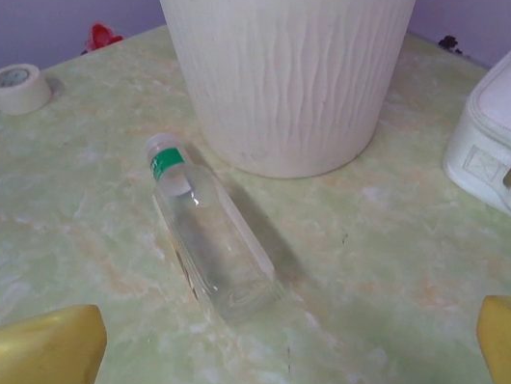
If the tape roll were spun around to face directly away from the white-capped bottle at (228, 267), which side of the picture would it be facing, right or left?
left
Does nudging the tape roll on its left side, as the camera sees it, move it farther or closer, relative to the white-capped bottle at (228, 267)?
closer
